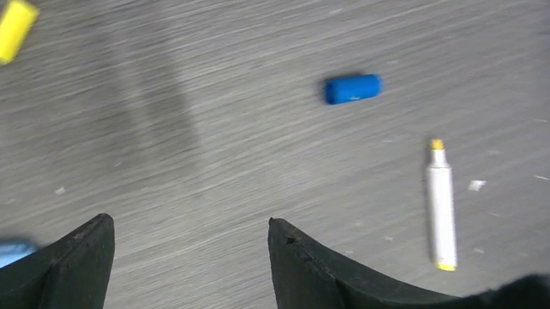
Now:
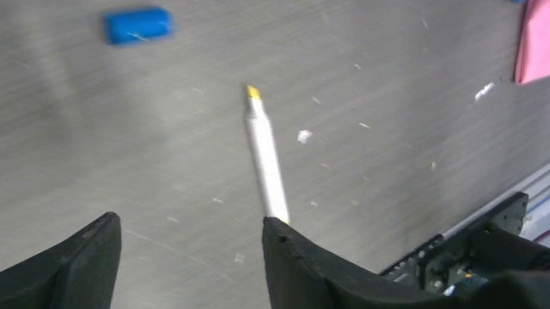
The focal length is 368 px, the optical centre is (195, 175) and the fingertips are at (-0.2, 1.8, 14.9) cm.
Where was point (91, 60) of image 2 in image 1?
[309, 116]
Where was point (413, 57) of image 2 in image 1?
out of view
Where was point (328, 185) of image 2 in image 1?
[497, 234]
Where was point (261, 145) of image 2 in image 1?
[437, 191]
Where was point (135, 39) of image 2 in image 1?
[349, 100]
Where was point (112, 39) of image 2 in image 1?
[330, 100]
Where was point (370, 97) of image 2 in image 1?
[549, 150]
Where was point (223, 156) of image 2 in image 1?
[401, 199]
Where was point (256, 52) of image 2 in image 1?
[445, 108]
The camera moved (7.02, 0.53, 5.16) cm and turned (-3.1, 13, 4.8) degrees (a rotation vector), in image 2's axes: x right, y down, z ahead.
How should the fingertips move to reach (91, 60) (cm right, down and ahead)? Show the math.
In image 1: (309, 116)
Lens distortion: small
Corrected for the turn = (309, 116) rotated by (3.1, -13, -4.8) degrees = (217, 93)
Parallax in x = 217 - 91 = 126 px
Pixels from centre = 217 - 195 = 22 px
Depth = (focal length * move right - pixels from centre * move ahead) / parallax = (368 * 7.02 - 22 * 5.16) / 126 = (2583.36 - 113.52) / 126 = 2469.84 / 126 = 19.6 cm
Right of the camera = (x - centre x) * depth / focal length = (91 - 195) * 19.6 / 368 = -5.5 cm
Down from the camera = (y - centre y) * depth / focal length = (60 - 175) * 19.6 / 368 = -6.1 cm
Offset = (right, down, depth) - fingertips = (-5.5, -6.1, 19.6) - (-0.2, 1.8, 14.9) = (-5.3, -7.9, 4.7) cm
Between the fingers? no
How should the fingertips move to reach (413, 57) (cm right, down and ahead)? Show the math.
In image 1: out of view, so can't triangulate
Depth by eye: about 30.2 cm
Right of the camera: about 18.1 cm
Down from the camera: about -9.8 cm
Offset = (right, down, depth) - fingertips = (18.1, -9.8, 30.2) - (-0.2, 1.8, 14.9) = (18.3, -11.6, 15.3) cm
Between the fingers? no
